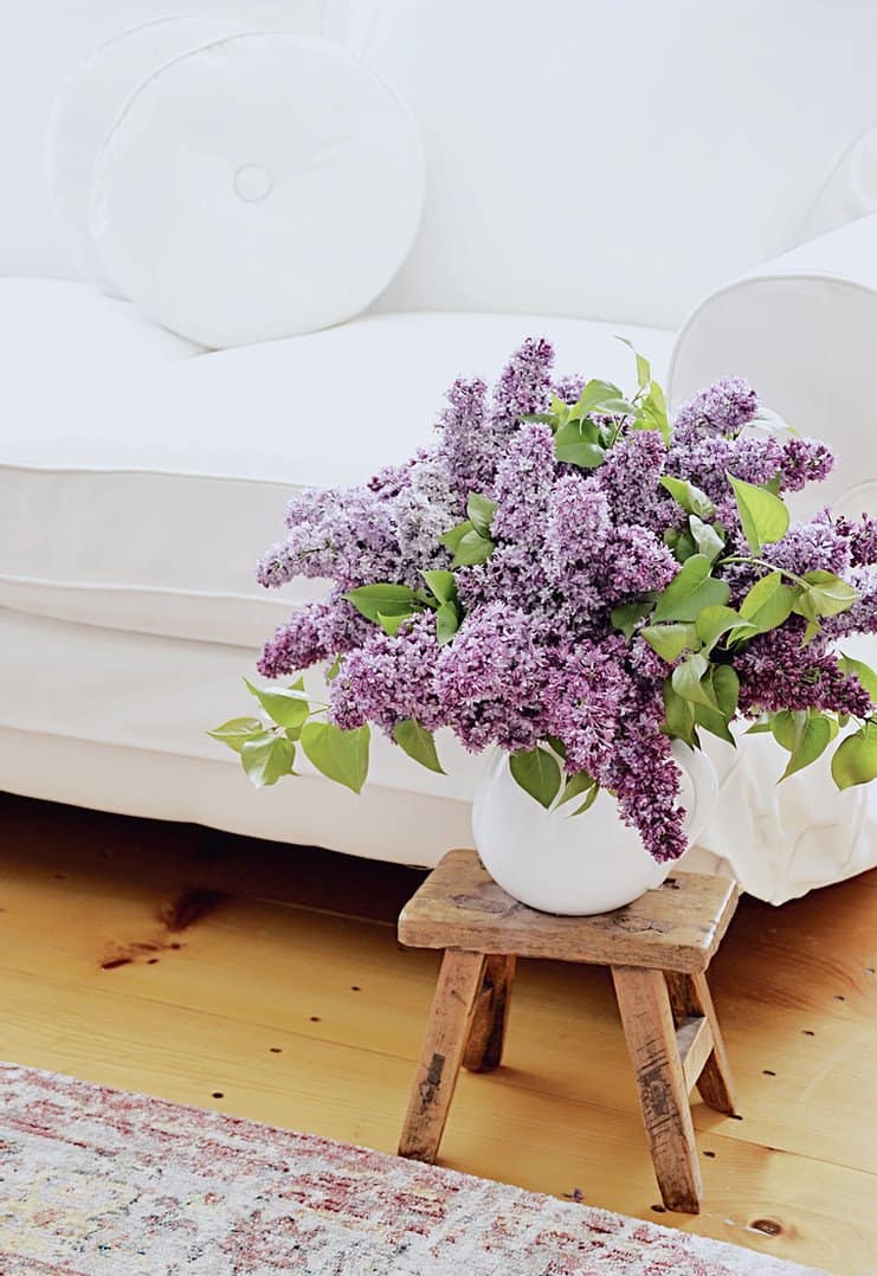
How far back from the lens is the stool leg at (661, 1083)?
A) 28.3 ft
B) 14.0 ft
C) 6.9 ft
C
How much more distant than the wooden stool at (640, 981) is the round white pillow at (257, 191)?
A) 1.6 ft
B) 5.4 ft
C) 10.1 ft
D) 2.9 ft
D
What's the camera's distance to the purple lilac blossom at (388, 680)?
A) 12.5 ft
B) 6.2 ft
C) 3.0 ft
B
